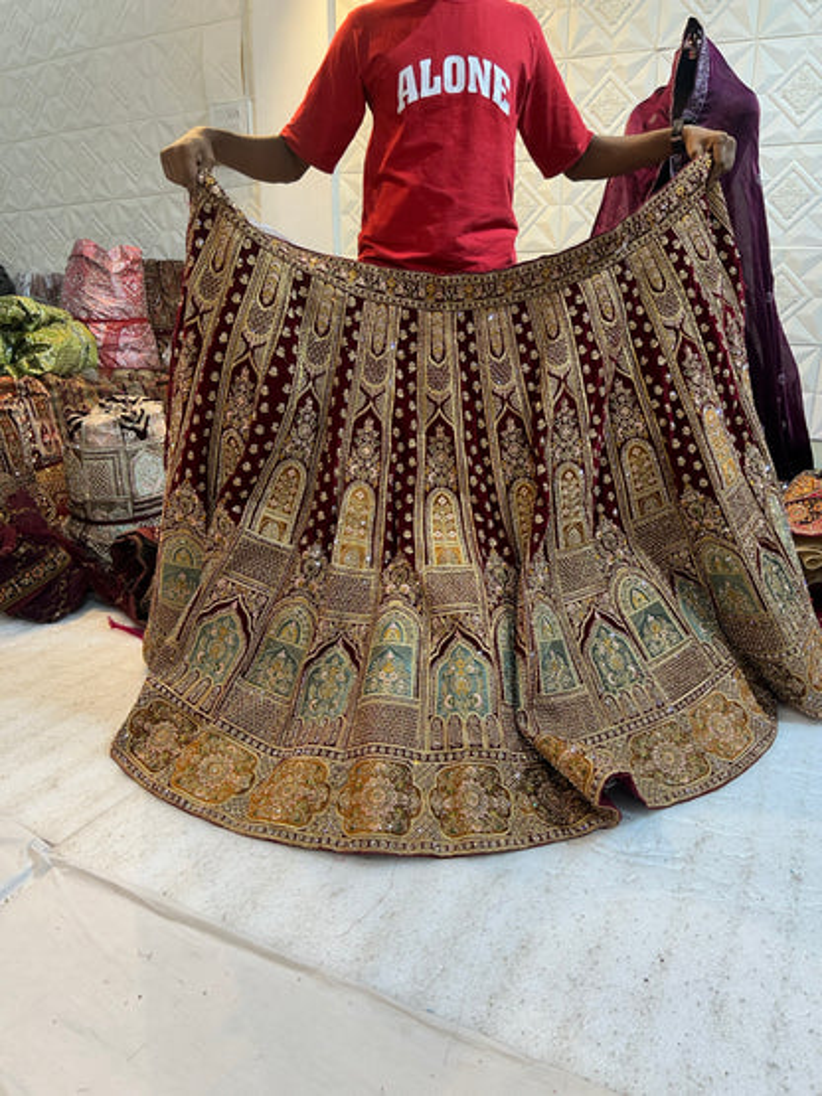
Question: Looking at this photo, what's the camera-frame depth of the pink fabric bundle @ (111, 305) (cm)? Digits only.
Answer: 291.8

